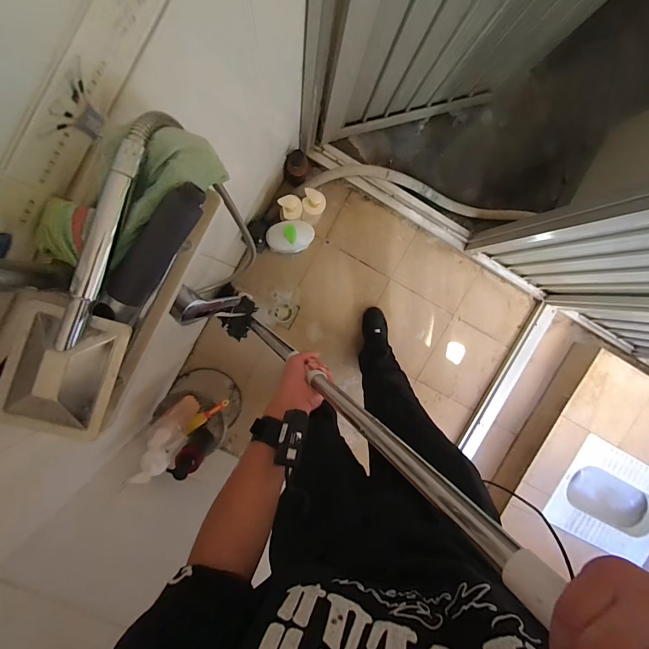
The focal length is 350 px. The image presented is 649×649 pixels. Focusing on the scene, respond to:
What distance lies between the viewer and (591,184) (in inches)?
48.32

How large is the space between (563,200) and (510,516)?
123.3 cm

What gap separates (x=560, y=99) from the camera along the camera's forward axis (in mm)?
1360

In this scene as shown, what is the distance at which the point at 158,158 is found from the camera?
0.943ft

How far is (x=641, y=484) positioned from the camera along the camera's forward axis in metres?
1.487

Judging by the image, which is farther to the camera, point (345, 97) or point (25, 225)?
point (345, 97)

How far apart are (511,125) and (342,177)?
2.191 feet

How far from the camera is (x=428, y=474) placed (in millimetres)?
311

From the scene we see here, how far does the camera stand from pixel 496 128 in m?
1.319

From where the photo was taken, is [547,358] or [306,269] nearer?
[306,269]

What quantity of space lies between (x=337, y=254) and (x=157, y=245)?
3.572 feet

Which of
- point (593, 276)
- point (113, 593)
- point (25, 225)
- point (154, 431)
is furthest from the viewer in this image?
point (593, 276)

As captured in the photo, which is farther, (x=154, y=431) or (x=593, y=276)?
(x=593, y=276)

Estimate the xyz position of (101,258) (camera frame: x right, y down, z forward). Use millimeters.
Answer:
(-176, -52, 279)

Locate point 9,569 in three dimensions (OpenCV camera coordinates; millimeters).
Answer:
(-505, 394, 568)

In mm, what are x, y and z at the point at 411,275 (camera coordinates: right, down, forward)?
(337, -189, 1370)

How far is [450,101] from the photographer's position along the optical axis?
1.239 metres

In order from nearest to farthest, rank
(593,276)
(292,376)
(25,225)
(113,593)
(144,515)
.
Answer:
1. (25,225)
2. (292,376)
3. (113,593)
4. (144,515)
5. (593,276)

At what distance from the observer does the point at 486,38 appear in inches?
35.84

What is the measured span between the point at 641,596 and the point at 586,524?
1679 millimetres

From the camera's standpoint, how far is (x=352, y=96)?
1.012 meters

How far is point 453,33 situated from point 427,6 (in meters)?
0.150

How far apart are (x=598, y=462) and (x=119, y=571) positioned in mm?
1662
